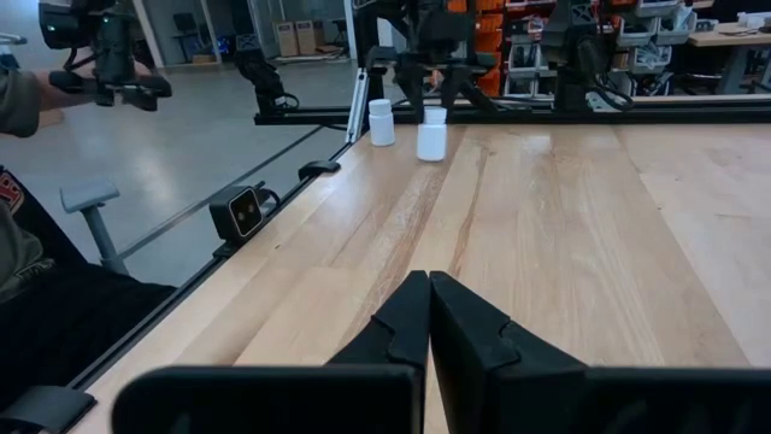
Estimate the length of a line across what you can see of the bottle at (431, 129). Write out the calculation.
True size ≈ 7.8 cm
Edges: (431, 106), (431, 160)
Apparent size = 160 − 106 = 54 px
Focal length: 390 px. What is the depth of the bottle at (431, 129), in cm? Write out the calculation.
Distance = focal length × true size / apparent size = 390 × 7.8 / 54 = 56.3 cm
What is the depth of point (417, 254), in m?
0.376
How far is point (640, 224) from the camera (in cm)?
38.4
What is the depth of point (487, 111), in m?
0.715
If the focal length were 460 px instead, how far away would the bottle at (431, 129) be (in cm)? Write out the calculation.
Distance = focal length × true size / apparent size = 460 × 7.8 / 54 = 66.4 cm
